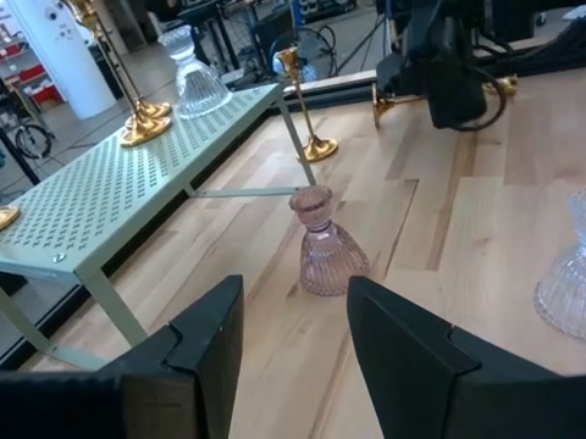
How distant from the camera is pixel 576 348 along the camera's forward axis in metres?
0.28

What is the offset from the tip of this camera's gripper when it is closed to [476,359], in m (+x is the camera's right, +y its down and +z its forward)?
(0.028, 0.002, -0.045)

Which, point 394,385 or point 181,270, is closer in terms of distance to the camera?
point 394,385

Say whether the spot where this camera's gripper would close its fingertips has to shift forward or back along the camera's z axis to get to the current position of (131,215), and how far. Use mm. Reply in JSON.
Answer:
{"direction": "forward", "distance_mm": 173}

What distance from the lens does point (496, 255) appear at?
0.36 m

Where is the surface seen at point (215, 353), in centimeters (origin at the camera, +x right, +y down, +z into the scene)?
(-1.4, 2.4, 6.9)

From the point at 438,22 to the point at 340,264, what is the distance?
0.893 feet

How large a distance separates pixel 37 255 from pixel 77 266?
57 millimetres

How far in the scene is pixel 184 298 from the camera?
43.2cm

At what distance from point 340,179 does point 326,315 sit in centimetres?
23.7

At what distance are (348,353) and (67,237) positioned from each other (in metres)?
0.24

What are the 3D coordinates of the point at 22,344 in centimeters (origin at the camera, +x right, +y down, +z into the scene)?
(-30.5, 14.1, 41.7)

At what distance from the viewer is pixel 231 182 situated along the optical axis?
0.64 meters

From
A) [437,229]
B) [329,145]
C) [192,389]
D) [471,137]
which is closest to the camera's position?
[192,389]

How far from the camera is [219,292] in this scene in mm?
92

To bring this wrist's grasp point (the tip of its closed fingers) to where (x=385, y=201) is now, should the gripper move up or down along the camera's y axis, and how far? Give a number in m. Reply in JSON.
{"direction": "up", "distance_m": 0.041}

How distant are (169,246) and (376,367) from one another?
48.1cm

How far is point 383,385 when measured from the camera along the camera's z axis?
0.08 metres

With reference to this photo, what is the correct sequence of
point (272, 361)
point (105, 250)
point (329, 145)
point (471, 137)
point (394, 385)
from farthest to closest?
point (329, 145) → point (471, 137) → point (272, 361) → point (105, 250) → point (394, 385)

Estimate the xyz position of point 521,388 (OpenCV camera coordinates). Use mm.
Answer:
(26, 20, 48)

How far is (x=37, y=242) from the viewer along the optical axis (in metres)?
0.29

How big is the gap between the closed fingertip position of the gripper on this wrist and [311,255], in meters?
0.27

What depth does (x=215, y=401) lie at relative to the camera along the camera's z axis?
71 mm

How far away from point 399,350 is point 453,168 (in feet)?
1.48

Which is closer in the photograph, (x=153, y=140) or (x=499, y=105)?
(x=153, y=140)

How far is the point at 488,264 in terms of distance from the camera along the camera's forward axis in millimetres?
353

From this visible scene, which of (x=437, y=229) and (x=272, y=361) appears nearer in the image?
(x=272, y=361)
